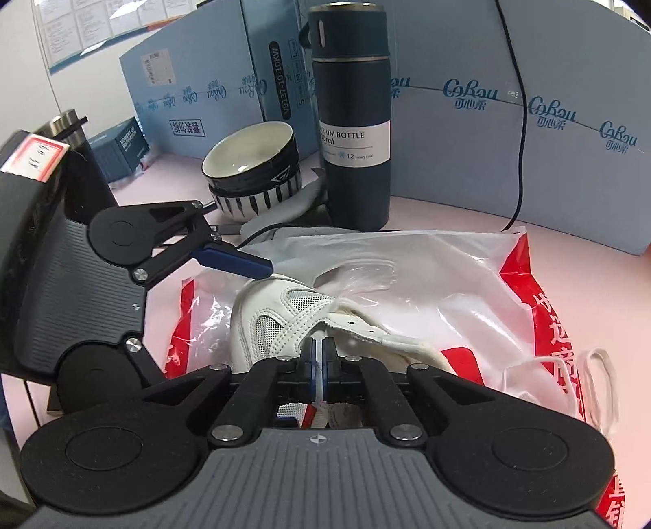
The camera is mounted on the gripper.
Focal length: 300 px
What distance is the pink desk @ <569, 261> from the camera at? Reply in plain English.
Answer: Roughly 25.1 centimetres.
the camera and the surface at <101, 60> more than 300 centimetres apart? Reply YES or NO.
Answer: NO
Does the surface at <103, 347> lie farther from the camera than the dark blue vacuum bottle @ <350, 122>? Reply YES or NO.
Answer: NO
Determine whether the surface at <117, 218> is positioned at a distance of less than 20 centimetres from the camera. Reply YES or NO.
Answer: YES
For this image, determine the depth of the red-and-white plastic bag @ <448, 276>. Reply in plain English.
Answer: It's about 23.3 centimetres away.
Guess how far the surface at <421, 387> is from the lens. Reply in plain English.
Answer: I'd estimate 8.0 centimetres.
From the camera's point of view, is the surface at <571, 333> more than 40 centimetres away? Reply YES or NO.
Answer: NO
how far between the red-and-white plastic bag @ <448, 276> and the pink desk @ <569, 261>
Reply in plain English.
Answer: Around 17.7 centimetres, point to point.
